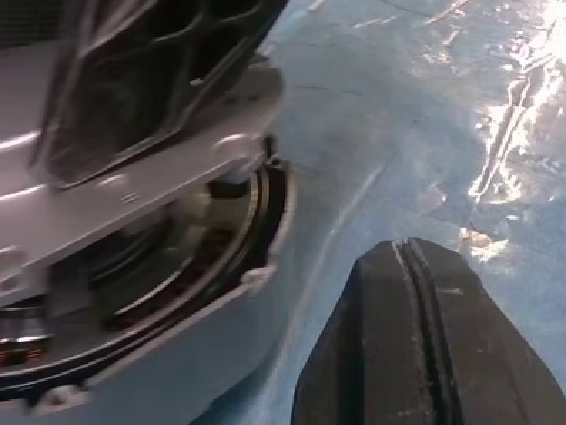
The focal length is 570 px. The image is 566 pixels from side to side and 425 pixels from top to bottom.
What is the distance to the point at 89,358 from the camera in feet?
0.280

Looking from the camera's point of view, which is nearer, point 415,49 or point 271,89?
point 271,89

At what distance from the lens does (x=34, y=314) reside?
3.44 inches

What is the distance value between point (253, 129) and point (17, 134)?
1.32 inches

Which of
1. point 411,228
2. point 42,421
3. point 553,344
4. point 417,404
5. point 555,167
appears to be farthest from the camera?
point 555,167

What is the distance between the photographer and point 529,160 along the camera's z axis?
182 millimetres

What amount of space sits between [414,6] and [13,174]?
246 millimetres

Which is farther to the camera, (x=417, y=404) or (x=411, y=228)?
(x=411, y=228)

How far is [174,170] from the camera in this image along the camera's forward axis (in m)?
0.082

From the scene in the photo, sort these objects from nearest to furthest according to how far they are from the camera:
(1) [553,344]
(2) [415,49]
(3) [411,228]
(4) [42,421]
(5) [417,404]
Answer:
(5) [417,404], (4) [42,421], (1) [553,344], (3) [411,228], (2) [415,49]

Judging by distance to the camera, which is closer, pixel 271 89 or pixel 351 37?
pixel 271 89

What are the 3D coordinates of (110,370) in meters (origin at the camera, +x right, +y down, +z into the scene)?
(-0.025, 0.024, 0.087)

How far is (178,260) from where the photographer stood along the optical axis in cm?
10.1

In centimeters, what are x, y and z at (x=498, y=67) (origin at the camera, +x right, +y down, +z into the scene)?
(9.1, -6.2, 23.1)

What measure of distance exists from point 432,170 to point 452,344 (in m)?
0.119

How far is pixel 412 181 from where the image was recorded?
175 mm

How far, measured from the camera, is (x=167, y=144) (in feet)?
0.282

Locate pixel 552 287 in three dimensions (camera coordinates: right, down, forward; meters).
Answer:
(0.070, 0.020, 0.141)

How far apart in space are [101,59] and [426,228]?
11.0 cm

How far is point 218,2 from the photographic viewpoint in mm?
79

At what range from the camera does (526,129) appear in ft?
0.642

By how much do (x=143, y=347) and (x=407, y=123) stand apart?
0.455 feet

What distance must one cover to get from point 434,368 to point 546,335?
81mm
